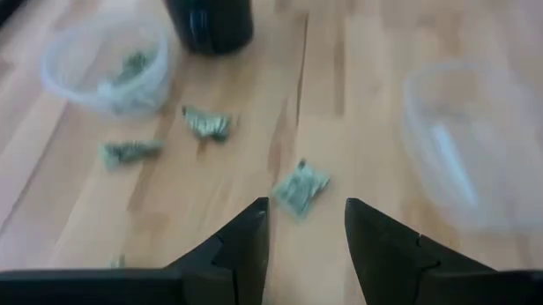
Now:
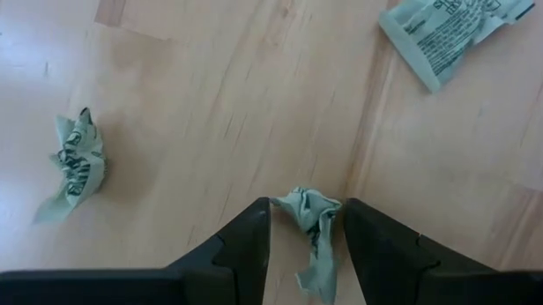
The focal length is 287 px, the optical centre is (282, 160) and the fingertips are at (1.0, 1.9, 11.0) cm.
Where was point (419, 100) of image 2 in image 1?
[294, 228]
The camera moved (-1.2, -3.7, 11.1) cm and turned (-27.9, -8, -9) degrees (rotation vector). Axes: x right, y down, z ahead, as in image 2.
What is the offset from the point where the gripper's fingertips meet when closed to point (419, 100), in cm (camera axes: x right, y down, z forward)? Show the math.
Match in image 1: (294, 228)
Lens distortion: small
Without the rotation = (294, 228) rotated by (27.9, 8, 9) degrees = (336, 90)
Shift in x = 336 − 419 = -83 px
Pixels from centre = 336 − 282 = 54 px
Depth = (focal length × move right − pixels from centre × move ahead) / shift = (287 × (-1.2) − 54 × 11.1) / (-83) = (-344.4 − 599.4) / (-83) = -943.8 / (-83) = 11.4 cm
Right of the camera = (x − centre x) × depth / focal length = (419 − 282) × 11.4 / 287 = 5.4 cm
Down from the camera = (y − centre y) × depth / focal length = (100 − 160) × 11.4 / 287 = -2.4 cm
Offset = (right, down, depth) − fingertips = (5.4, -2.4, 11.4) − (1.0, 1.9, 11.0) = (4.4, -4.3, 0.4) cm
Would closing now pinch that exact spot? no
